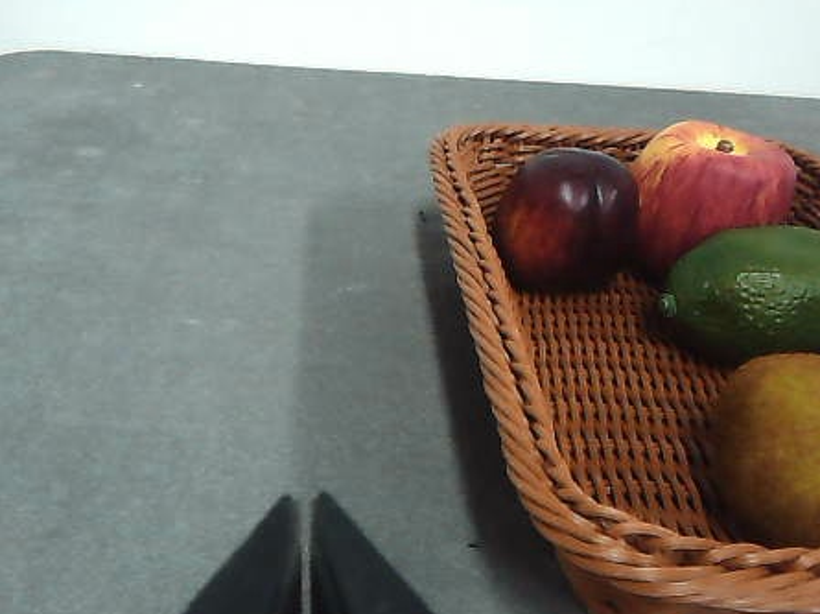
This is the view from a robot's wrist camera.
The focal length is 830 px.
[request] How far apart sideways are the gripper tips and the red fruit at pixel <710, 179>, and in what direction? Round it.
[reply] 17 cm to the right
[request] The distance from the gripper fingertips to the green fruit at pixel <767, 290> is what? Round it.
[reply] about 26 cm
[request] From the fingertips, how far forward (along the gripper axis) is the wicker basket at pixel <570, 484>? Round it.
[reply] about 8 cm
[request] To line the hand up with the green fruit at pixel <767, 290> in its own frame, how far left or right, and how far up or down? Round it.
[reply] 17 cm to the right, then 3 cm down
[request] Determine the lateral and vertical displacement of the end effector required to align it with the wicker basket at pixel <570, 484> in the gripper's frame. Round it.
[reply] 7 cm to the right, then 4 cm down
